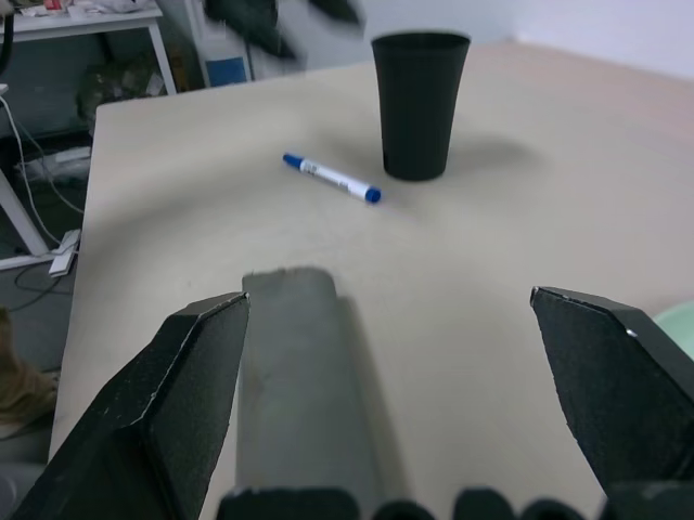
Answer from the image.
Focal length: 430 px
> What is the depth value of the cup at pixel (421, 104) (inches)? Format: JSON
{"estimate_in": 13.1}
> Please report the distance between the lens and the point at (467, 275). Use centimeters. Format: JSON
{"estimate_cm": 28.3}
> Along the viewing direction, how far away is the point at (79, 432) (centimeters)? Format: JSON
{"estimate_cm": 5.7}
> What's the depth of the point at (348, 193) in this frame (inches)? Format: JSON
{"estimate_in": 14.8}
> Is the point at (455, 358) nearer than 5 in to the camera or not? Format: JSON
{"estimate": false}
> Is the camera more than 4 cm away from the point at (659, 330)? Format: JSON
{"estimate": true}
